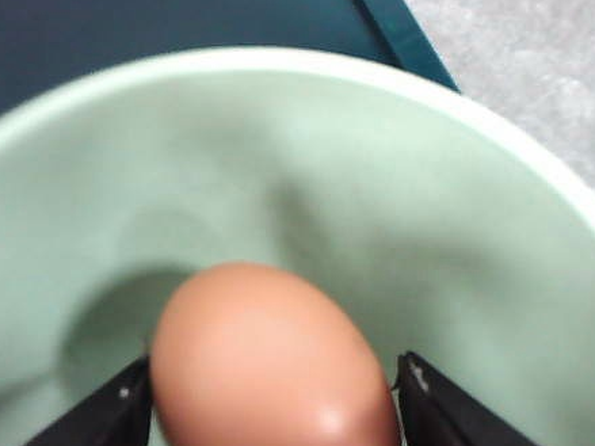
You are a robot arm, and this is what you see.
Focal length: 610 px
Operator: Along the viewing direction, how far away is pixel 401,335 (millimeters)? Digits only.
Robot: 141
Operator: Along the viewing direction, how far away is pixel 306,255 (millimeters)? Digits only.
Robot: 142
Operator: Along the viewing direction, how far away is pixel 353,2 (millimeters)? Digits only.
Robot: 161
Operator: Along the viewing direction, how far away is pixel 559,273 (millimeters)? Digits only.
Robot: 106
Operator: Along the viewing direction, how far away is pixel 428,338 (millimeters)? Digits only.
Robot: 135
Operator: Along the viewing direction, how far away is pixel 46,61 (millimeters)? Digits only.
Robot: 148
